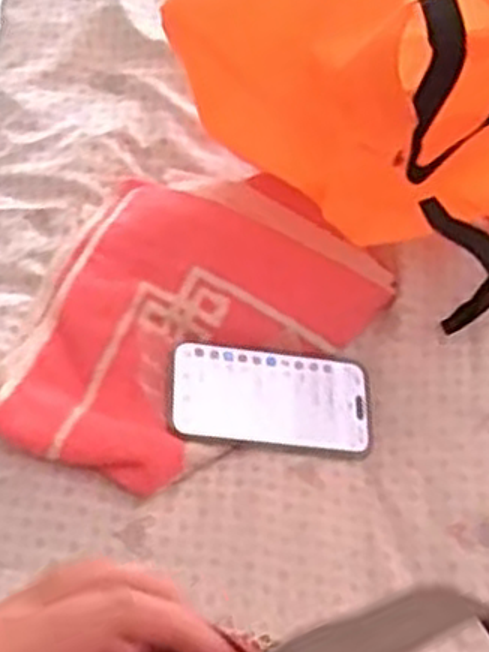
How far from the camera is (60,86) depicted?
933 millimetres

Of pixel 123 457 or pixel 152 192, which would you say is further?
pixel 152 192

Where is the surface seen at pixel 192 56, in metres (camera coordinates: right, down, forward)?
(-0.039, -0.206, 0.758)

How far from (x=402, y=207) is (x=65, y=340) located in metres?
0.277

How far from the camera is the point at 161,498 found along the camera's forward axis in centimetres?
76.7

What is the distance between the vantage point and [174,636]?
0.373 m

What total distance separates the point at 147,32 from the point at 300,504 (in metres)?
0.479

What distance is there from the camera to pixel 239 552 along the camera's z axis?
75.6 cm

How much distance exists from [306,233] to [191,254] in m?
0.100

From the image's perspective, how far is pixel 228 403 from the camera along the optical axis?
0.803 m

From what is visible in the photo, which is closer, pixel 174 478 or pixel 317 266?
pixel 174 478

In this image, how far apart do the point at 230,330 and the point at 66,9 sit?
380 millimetres

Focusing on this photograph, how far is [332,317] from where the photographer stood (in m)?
0.848

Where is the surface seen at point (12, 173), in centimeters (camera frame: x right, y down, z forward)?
(-20.7, -13.6, 88.9)

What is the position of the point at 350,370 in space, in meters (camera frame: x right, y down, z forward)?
(0.085, 0.035, 0.844)

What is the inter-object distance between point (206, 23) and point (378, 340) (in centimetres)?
29.3

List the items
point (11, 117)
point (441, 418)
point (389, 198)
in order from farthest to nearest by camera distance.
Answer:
point (11, 117), point (441, 418), point (389, 198)

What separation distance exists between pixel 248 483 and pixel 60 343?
0.177m

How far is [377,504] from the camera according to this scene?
790 mm

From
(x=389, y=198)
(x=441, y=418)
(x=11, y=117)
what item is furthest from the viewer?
(x=11, y=117)

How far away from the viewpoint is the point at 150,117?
3.006 feet

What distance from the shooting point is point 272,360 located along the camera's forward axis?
82.4cm

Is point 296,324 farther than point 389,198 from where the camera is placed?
Yes
